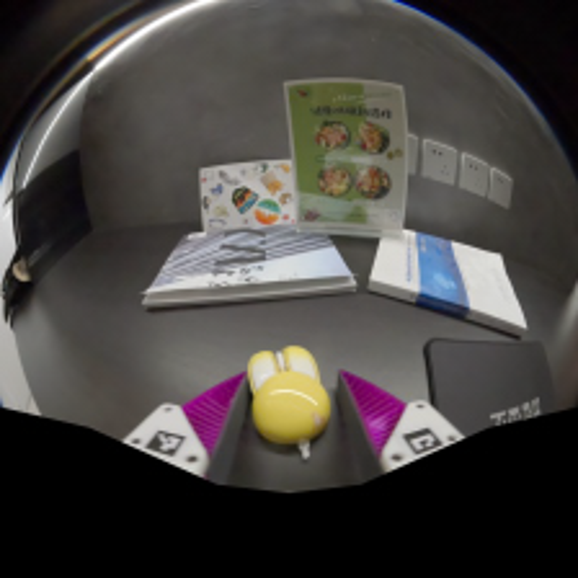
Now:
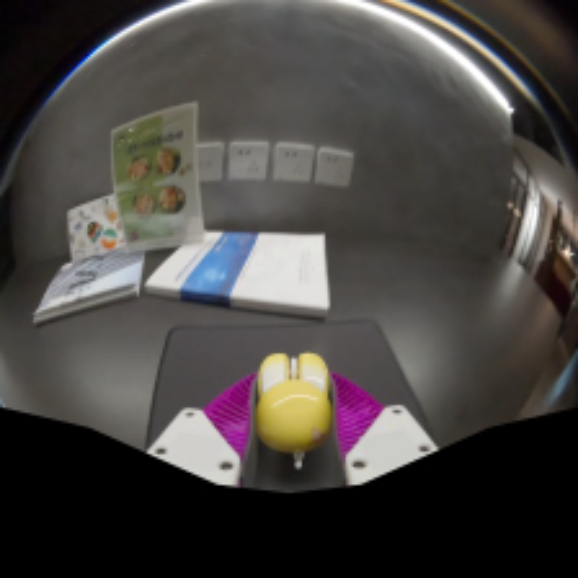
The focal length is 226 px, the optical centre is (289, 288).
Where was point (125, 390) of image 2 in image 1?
hidden
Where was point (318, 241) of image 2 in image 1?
[497, 259]
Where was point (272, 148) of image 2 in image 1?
[459, 156]
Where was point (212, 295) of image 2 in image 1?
[454, 304]
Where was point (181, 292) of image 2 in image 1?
[420, 296]
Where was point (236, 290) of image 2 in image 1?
[471, 302]
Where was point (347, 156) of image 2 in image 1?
[508, 179]
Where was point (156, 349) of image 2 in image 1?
[414, 366]
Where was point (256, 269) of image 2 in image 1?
[472, 281]
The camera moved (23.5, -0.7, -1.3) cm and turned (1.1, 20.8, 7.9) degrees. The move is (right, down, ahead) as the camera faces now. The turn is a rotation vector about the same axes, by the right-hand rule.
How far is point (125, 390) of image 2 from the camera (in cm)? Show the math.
In image 1: hidden, so can't triangulate
Depth ≈ 18.8 cm
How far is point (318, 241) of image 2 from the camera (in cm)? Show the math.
In image 1: (497, 259)
Lens distortion: too large to triangulate
Depth ≈ 46.8 cm
